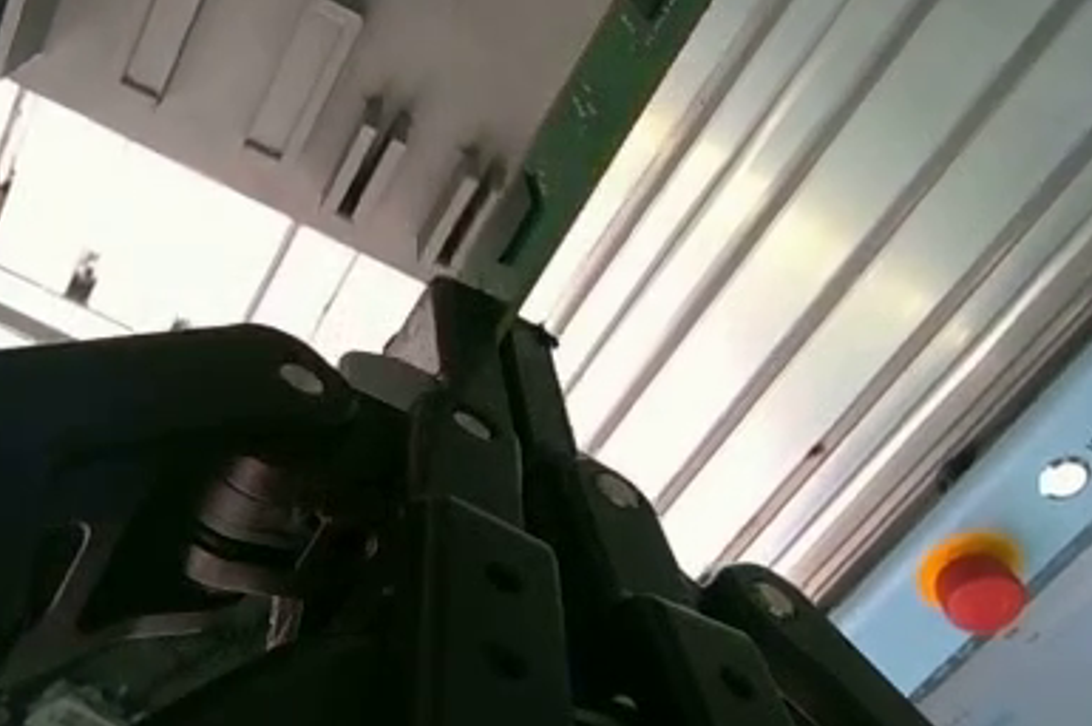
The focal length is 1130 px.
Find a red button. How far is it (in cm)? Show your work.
Position in the image: (982, 594)
Edges: (949, 562), (1011, 624)
Span in the image = sqrt((1011 - 949)**2 + (624 - 562)**2) = 88 px
Physical span ~ 3.1 cm
Depth = focal length * physical span / span in the image = 1130 * 3.1 / 88 = 39.8 cm
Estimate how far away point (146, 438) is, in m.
0.10
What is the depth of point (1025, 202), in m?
0.38
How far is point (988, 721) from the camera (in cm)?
46.5
